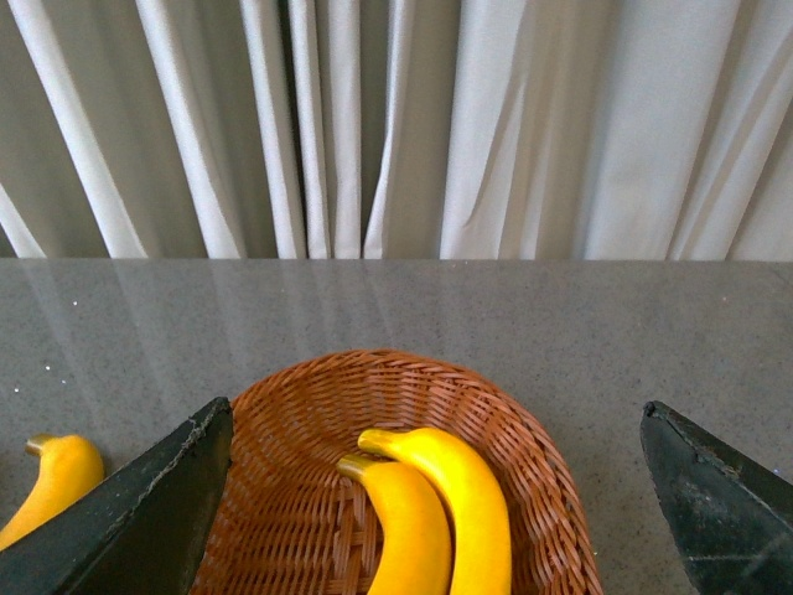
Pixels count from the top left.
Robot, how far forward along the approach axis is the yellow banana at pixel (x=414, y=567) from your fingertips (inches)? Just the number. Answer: 2.9
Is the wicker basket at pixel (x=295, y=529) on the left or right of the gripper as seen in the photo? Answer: left
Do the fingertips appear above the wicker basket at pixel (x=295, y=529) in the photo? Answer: yes
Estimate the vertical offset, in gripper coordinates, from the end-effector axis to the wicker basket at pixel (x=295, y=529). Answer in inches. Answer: 8.5 down
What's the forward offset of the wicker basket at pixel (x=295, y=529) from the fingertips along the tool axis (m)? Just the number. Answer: 0.125
